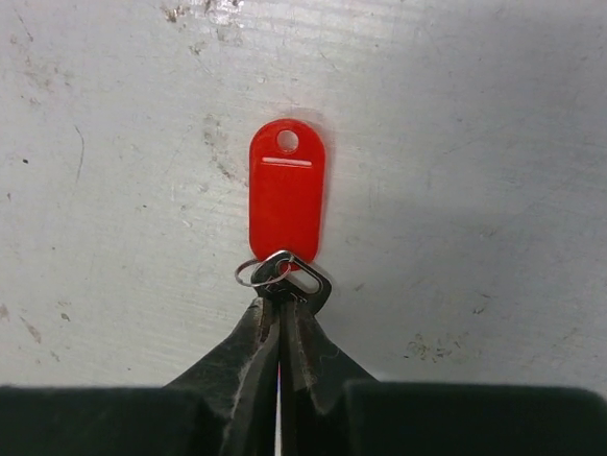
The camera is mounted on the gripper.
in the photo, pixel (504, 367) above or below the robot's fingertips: below
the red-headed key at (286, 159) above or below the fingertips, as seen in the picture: above
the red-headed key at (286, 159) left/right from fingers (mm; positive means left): -3
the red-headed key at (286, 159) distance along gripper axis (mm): 23
